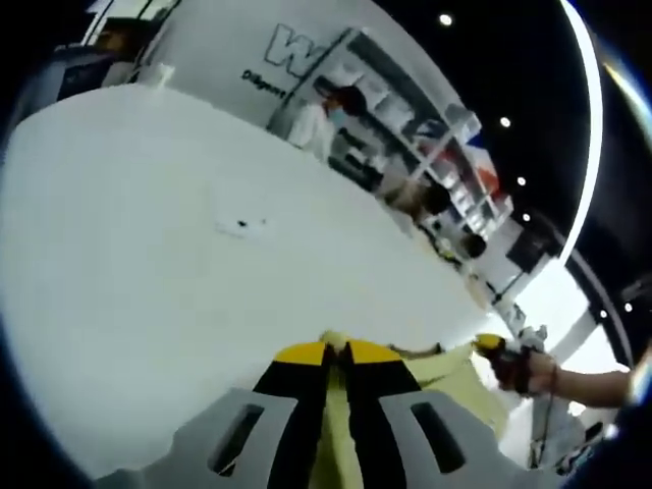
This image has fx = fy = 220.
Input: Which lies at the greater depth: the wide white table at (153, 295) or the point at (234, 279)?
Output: point at (234, 279)
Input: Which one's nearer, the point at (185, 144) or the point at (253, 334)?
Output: point at (253, 334)
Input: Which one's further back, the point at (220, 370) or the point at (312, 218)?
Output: point at (312, 218)
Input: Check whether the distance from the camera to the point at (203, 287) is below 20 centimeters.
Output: yes
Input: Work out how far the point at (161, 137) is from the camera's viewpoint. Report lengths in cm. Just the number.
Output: 21.4
